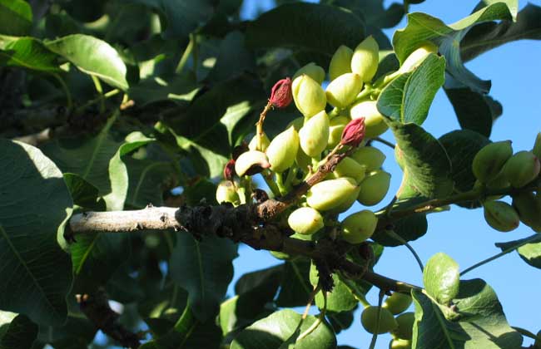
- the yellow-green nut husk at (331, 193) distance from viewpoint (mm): 466
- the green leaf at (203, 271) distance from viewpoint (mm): 610
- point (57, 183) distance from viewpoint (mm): 519
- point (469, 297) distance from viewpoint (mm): 483
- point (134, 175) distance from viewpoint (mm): 667
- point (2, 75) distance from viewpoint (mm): 782
